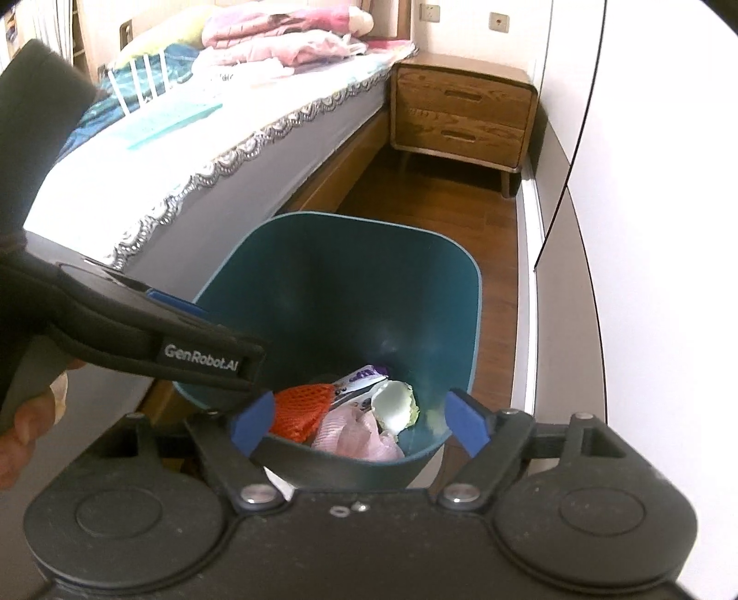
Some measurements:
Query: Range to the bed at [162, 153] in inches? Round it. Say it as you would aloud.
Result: seventeen inches
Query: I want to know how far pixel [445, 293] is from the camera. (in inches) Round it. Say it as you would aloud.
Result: thirteen inches
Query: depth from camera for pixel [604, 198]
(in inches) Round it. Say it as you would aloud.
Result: fifteen inches
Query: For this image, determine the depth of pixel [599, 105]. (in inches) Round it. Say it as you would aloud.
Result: sixteen inches
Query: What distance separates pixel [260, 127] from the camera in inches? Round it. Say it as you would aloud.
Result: nineteen inches
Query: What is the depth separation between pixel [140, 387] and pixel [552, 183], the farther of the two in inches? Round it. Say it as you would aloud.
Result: sixteen inches
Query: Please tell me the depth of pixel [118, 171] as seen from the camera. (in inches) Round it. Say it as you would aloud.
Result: fifteen inches
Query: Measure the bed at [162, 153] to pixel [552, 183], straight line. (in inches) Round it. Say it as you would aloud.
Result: thirty-five inches
